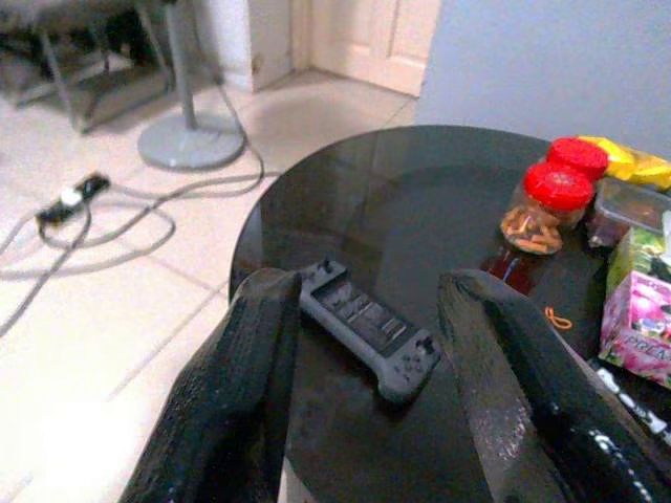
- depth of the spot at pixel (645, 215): 0.544 m.
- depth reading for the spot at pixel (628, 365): 0.436 m.
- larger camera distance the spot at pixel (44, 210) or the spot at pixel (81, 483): The spot at pixel (44, 210).
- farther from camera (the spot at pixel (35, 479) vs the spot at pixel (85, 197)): The spot at pixel (85, 197).
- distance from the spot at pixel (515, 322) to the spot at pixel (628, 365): 0.467 m.
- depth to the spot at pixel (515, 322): 0.071 m.
